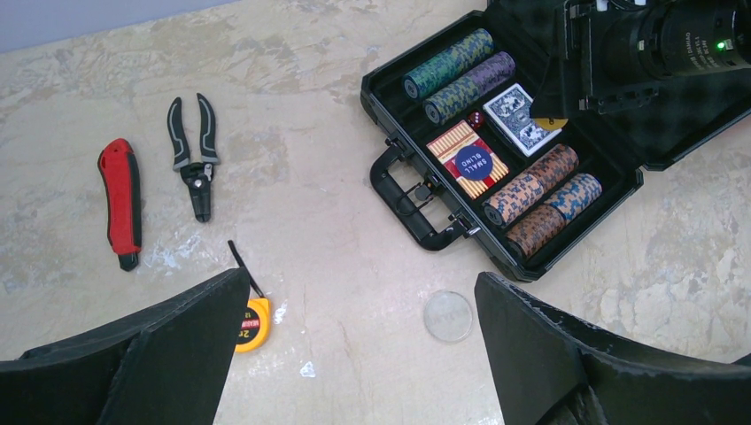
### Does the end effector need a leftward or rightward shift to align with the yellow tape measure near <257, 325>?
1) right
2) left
2)

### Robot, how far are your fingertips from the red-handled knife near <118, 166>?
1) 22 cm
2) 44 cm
2)

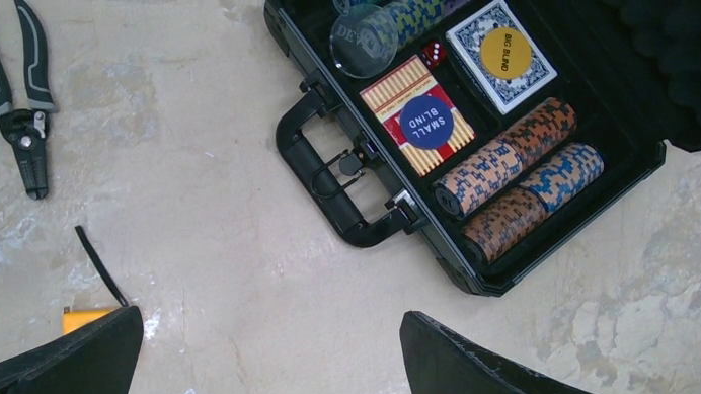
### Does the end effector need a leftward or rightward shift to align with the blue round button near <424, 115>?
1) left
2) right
2)

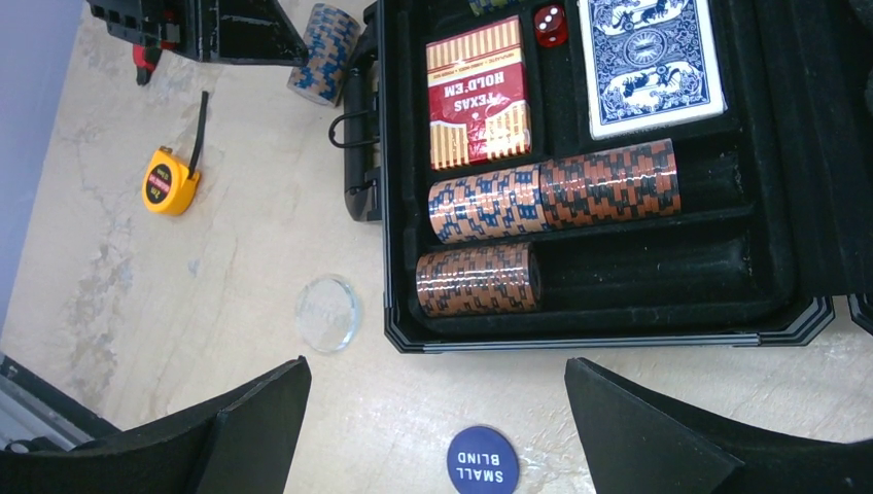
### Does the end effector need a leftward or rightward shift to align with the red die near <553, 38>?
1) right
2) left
1)

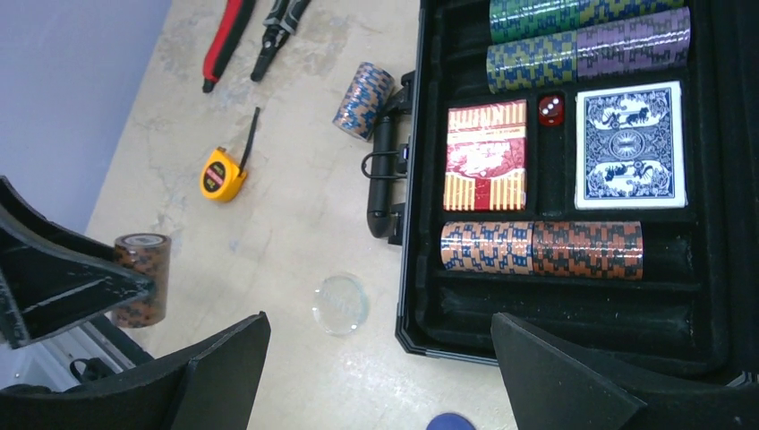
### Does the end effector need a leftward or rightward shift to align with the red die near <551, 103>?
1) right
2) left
1)

